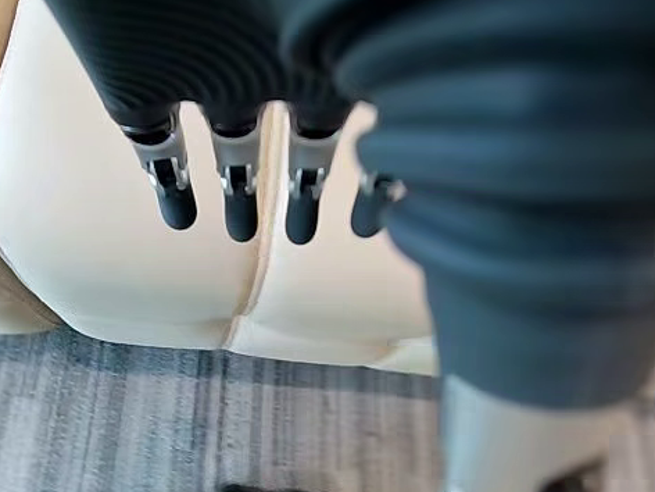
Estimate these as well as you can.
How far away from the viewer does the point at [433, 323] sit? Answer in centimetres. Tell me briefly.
Roughly 7.7 centimeters from the viewpoint.
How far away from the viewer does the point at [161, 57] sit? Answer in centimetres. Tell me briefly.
Roughly 8.0 centimeters from the viewpoint.
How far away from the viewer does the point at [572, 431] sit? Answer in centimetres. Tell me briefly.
Roughly 7.7 centimeters from the viewpoint.
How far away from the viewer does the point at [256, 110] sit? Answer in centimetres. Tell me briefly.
Roughly 9.8 centimeters from the viewpoint.
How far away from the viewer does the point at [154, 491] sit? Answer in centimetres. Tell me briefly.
Roughly 54.2 centimeters from the viewpoint.
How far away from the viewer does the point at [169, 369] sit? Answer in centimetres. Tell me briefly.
Roughly 60.1 centimeters from the viewpoint.
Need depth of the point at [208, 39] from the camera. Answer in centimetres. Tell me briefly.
7.5 centimeters, roughly.
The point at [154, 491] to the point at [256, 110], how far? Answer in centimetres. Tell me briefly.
Around 61.1 centimeters, point to point.
